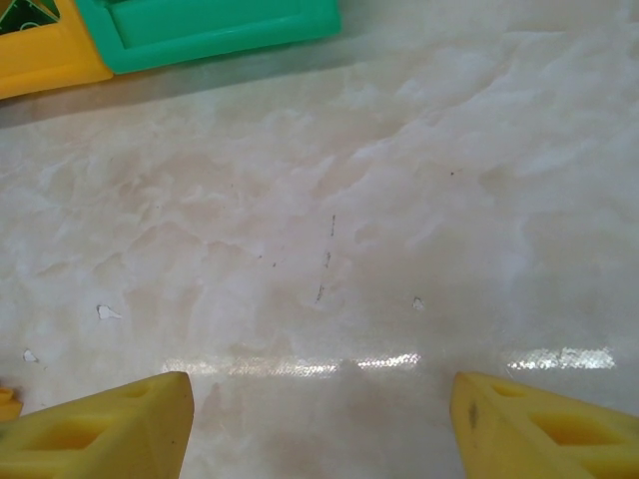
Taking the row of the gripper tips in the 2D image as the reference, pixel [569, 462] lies below it.
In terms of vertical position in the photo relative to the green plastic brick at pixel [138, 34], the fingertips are further down.
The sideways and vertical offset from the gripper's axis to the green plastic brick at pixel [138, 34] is 9 centimeters to the left and 8 centimeters up.
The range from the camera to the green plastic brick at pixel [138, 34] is 18 centimeters.
